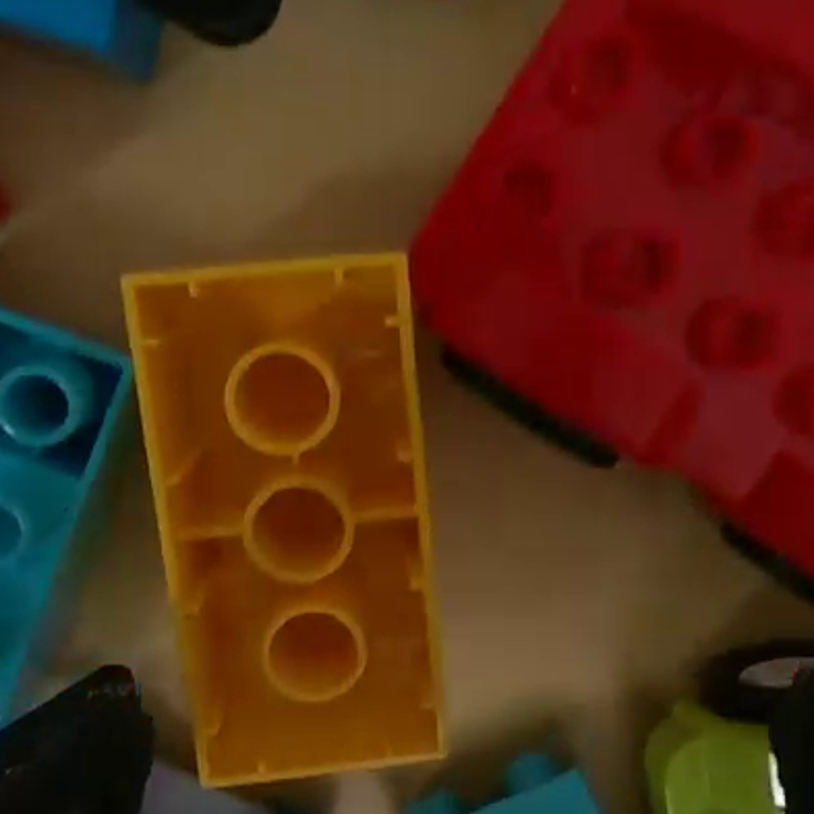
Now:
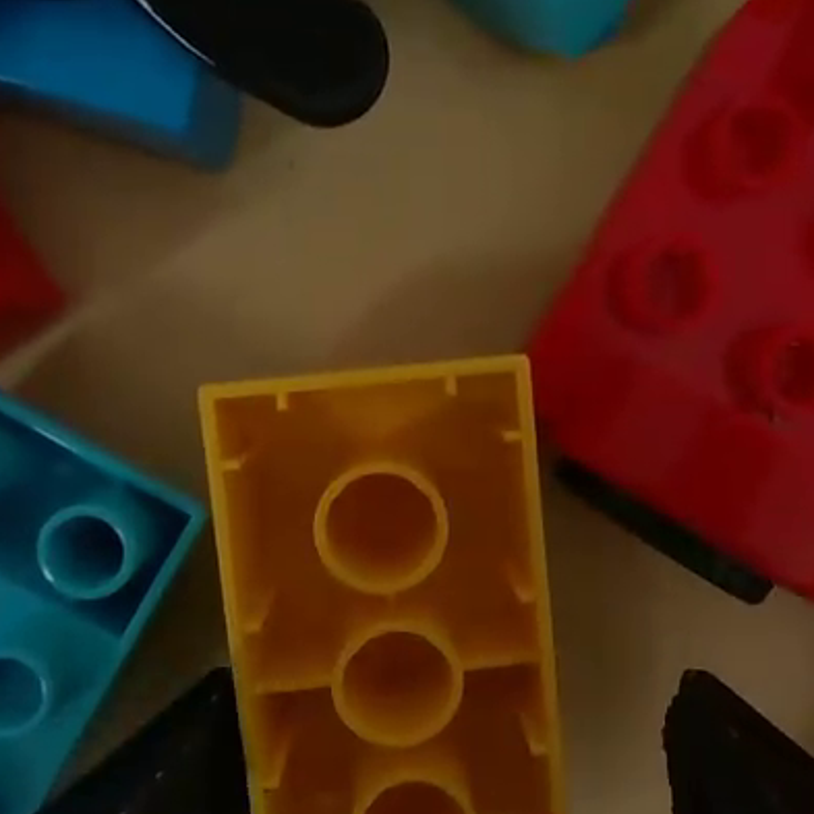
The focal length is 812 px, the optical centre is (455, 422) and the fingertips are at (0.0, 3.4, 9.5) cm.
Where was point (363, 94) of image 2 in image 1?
[259, 16]
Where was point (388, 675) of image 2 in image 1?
[295, 525]
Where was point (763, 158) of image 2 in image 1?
[619, 81]
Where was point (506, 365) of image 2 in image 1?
[386, 260]
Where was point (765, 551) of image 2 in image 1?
[603, 424]
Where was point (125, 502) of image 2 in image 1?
[67, 361]
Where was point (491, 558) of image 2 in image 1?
[379, 429]
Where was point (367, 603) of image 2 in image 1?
[272, 463]
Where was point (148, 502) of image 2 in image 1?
[85, 361]
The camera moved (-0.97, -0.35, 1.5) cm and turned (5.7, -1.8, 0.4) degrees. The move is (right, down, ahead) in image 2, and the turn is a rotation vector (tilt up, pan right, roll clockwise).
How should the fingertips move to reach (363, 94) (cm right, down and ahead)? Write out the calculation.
In image 1: (259, 16)
Lens distortion: small
Corrected for the turn = (259, 16) rotated by (-5.7, 1.8, -0.4) degrees = (291, 116)
Disparity in x = 291 - 363 = -72 px
Pixels from centre = 291 - 455 = -164 px
Depth = (focal length * move right - pixels from centre * move ahead) / disparity = (812 * (-0.97) - (-164) * 1.5) / (-72) = (-787.64 - (-246)) / (-72) = -541.64 / (-72) = 7.5 cm
Right of the camera = (x - centre x) * depth / focal length = (363 - 455) * 7.5 / 812 = -0.8 cm
Down from the camera = (y - centre y) * depth / focal length = (94 - 422) * 7.5 / 812 = -3.0 cm
Offset = (right, down, depth) - fingertips = (-0.8, -3.0, 7.5) - (0.0, 3.4, 9.5) = (-0.8, -6.4, -2.0) cm
If I closed now, would that point be between the fingertips? no
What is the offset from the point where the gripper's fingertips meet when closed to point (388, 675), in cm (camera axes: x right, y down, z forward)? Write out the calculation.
In image 1: (295, 525)
Lens distortion: small
Corrected for the turn = (295, 525) rotated by (-5.7, 1.8, -0.4) degrees = (320, 609)
Disparity in x = 320 - 388 = -68 px
Pixels from centre = 320 - 455 = -135 px
Depth = (focal length * move right - pixels from centre * move ahead) / disparity = (812 * (-0.97) - (-135) * 1.5) / (-68) = (-787.64 - (-202.5)) / (-68) = -585.14 / (-68) = 8.6 cm
Right of the camera = (x - centre x) * depth / focal length = (388 - 455) * 8.6 / 812 = -0.7 cm
Down from the camera = (y - centre y) * depth / focal length = (675 - 422) * 8.6 / 812 = 2.7 cm
Offset = (right, down, depth) - fingertips = (-0.7, 2.7, 8.6) - (0.0, 3.4, 9.5) = (-0.7, -0.7, -0.9) cm
If I closed now, would that point be between the fingertips? maybe
